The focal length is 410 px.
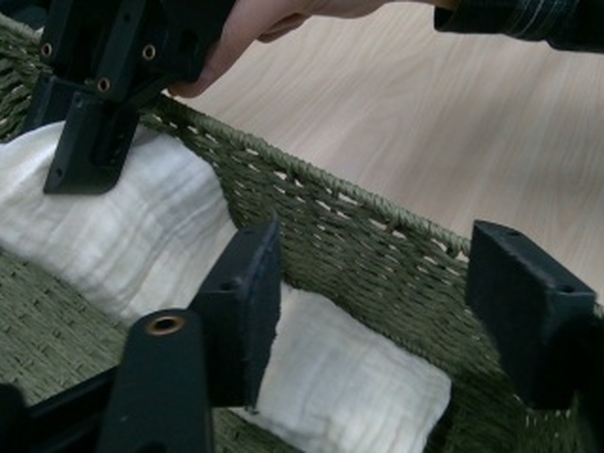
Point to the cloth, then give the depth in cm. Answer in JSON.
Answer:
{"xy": [346, 387], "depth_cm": 22.6}

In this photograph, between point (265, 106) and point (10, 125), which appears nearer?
point (10, 125)

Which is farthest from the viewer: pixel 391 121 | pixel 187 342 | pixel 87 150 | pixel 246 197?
pixel 391 121

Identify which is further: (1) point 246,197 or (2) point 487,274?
(1) point 246,197

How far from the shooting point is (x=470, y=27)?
0.231 metres

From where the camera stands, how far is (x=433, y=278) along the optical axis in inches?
7.14

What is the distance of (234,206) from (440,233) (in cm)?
12.6

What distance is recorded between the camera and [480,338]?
0.190m

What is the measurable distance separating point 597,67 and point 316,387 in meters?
0.445

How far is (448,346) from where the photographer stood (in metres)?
0.213

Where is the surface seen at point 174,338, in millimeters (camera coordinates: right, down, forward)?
(-19, 17, 64)

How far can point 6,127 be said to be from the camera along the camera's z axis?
297 millimetres

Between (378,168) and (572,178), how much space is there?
0.168 meters

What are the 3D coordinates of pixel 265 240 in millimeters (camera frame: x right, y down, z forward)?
(-8, 3, 93)

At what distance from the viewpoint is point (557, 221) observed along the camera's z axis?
0.307 meters

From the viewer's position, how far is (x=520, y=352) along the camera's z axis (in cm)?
7.6

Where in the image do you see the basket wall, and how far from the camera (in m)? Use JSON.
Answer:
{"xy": [355, 227], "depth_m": 0.190}

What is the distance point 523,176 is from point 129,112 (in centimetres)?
30.5

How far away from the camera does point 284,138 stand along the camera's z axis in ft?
1.171
